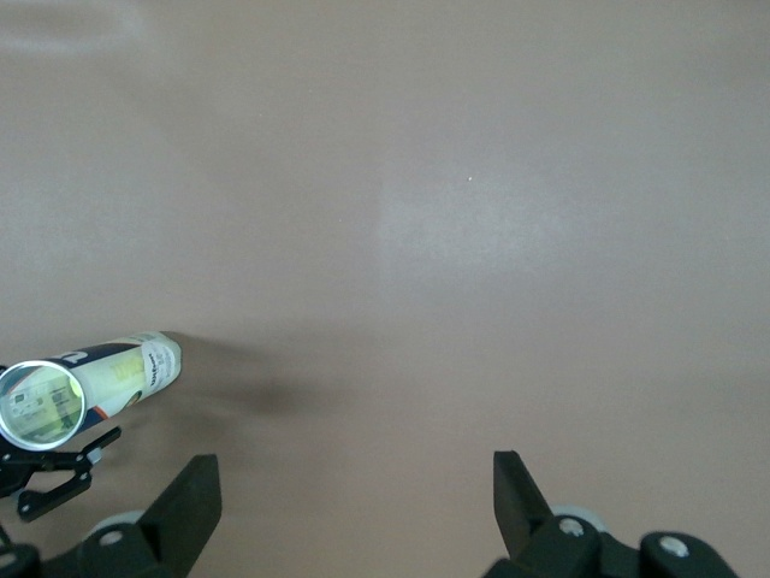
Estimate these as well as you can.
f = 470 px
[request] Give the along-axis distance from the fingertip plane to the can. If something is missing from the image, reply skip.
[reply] 23.3 cm.
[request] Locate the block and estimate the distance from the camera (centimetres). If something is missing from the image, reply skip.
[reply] skip
